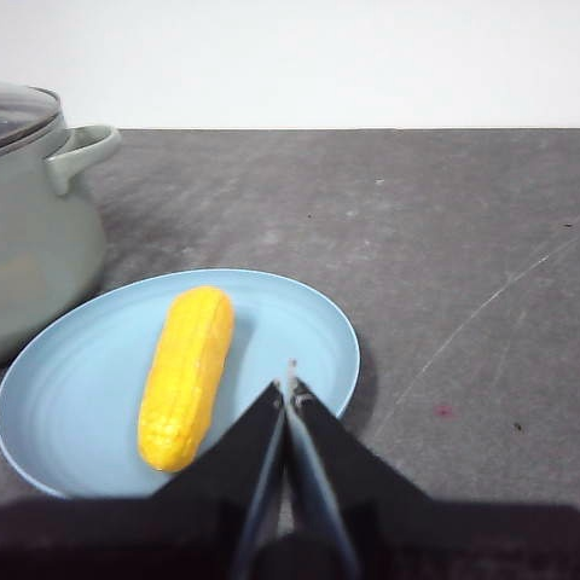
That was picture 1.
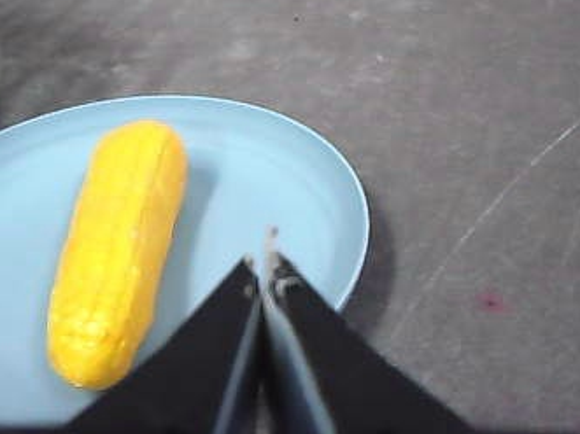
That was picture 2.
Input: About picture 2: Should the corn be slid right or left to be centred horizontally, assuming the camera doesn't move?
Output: right
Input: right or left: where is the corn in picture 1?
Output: left
